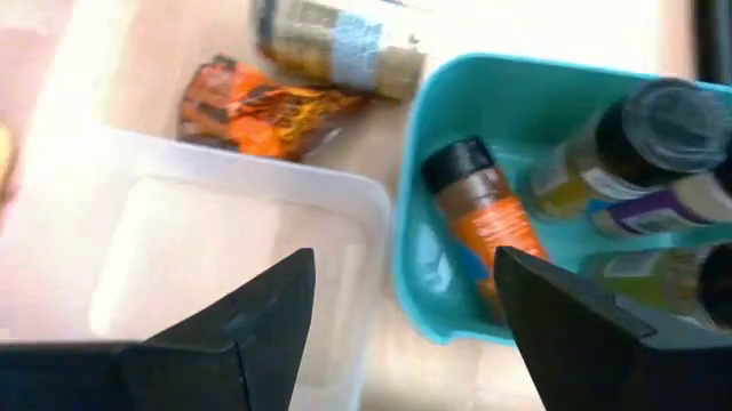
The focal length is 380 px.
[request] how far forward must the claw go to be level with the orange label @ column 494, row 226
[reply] About 9.7 centimetres.
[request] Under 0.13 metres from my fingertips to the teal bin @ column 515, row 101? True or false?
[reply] False.
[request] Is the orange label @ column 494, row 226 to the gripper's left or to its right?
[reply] Right.
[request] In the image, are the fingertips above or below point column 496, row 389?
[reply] Above.
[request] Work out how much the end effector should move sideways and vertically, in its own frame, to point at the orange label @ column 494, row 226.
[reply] 6.3 centimetres right / 3.0 centimetres down.
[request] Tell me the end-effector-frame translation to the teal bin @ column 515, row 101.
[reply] 7.9 centimetres right / 3.5 centimetres up / 13.4 centimetres forward.
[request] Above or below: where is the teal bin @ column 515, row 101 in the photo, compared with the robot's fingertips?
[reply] Above.
